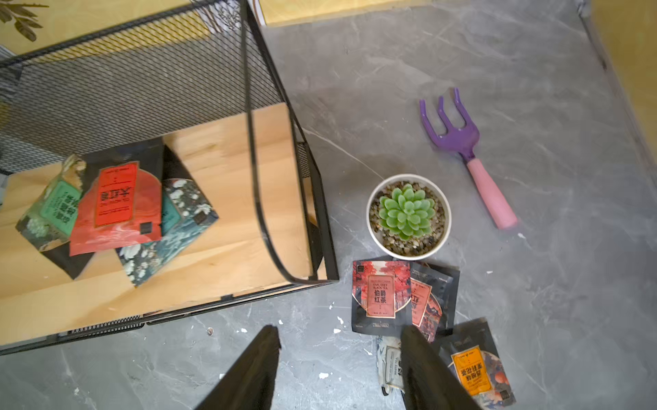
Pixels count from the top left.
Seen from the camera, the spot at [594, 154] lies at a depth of 34.2 cm.
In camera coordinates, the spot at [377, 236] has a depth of 27.1 cm.
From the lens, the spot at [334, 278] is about 32.5 cm away.
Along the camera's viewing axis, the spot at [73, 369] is 34.1 cm out.
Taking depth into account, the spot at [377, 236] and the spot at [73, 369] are 48.4 cm apart.
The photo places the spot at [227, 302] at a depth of 18.8 cm.
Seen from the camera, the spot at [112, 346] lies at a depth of 34.4 cm.
